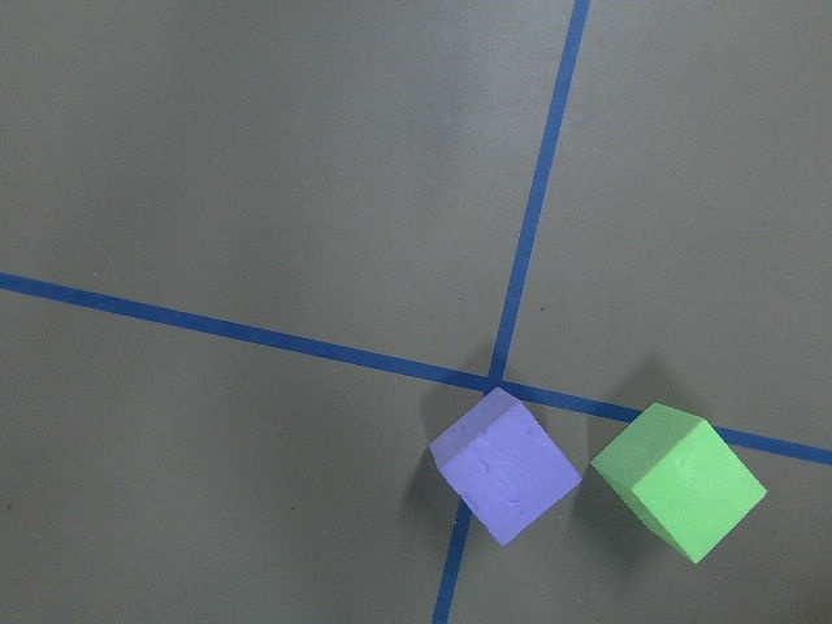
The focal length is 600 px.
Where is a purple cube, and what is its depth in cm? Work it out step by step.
Pixel: (495, 455)
Edge pixels: (463, 416), (543, 512)
Apparent size = √((543 - 463)² + (512 - 416)²) = 125 px
Actual size ≈ 7.4 cm
Depth = focal length · actual size / apparent size = 600 · 7.4 / 125 = 35.5 cm
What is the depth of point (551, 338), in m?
0.397
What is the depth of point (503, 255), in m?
0.393
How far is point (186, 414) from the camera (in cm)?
37.6
